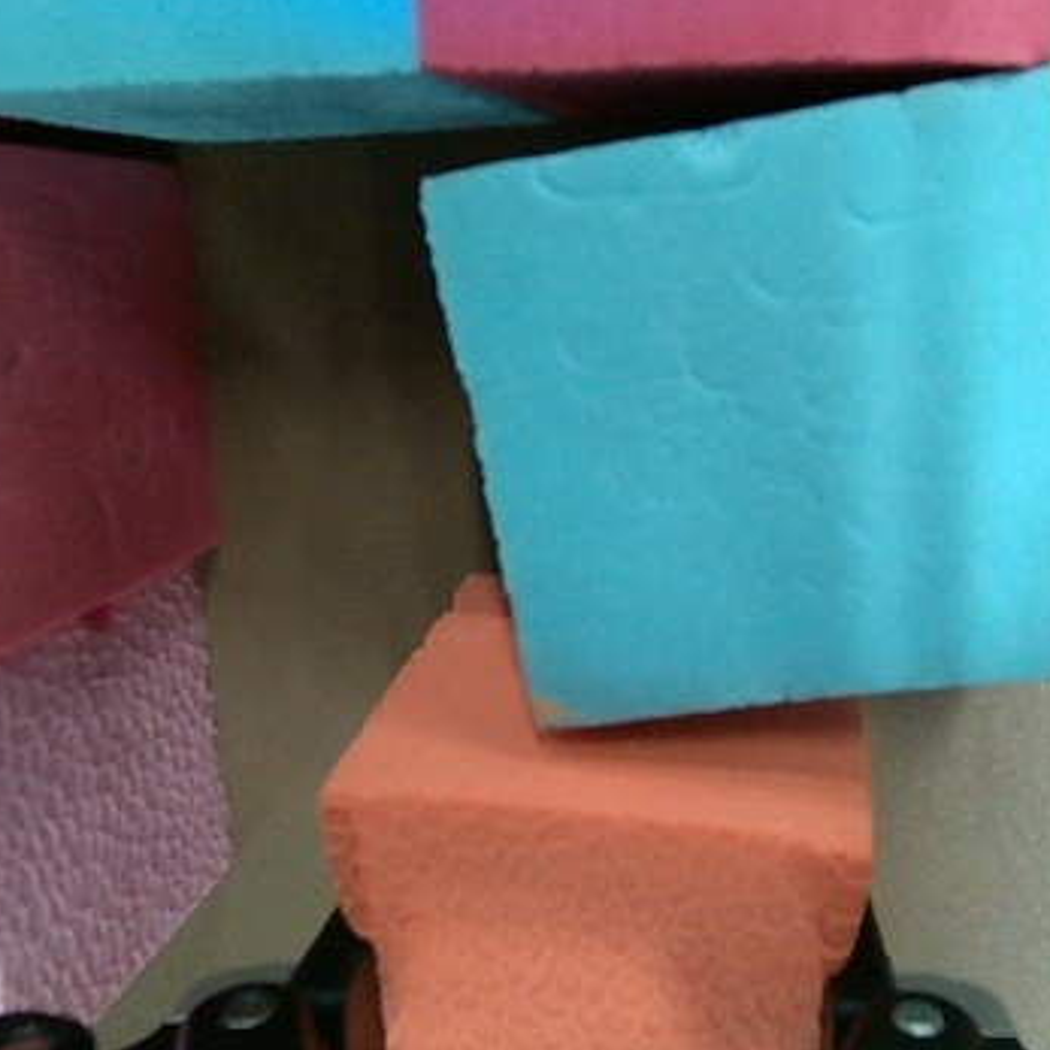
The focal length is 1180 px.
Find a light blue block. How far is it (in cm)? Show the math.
Position in the image: (770, 352)
Opposite edges: (740, 125), (797, 697)
Apparent span = sqrt((797 - 740)^2 + (697 - 125)^2) = 575 px
Physical span: about 5.7 cm
Depth = focal length * physical span / apparent span = 1180 * 5.7 / 575 = 11.7 cm
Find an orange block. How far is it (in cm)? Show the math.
Position in the image: (606, 918)
Opposite edges: (331, 862), (822, 993)
Apparent span = sqrt((822 - 331)^2 + (993 - 862)^2) = 508 px
Physical span: about 5.5 cm
Depth = focal length * physical span / apparent span = 1180 * 5.5 / 508 = 12.8 cm
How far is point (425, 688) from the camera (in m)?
0.146
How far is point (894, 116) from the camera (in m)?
0.106
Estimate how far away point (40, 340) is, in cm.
14.3
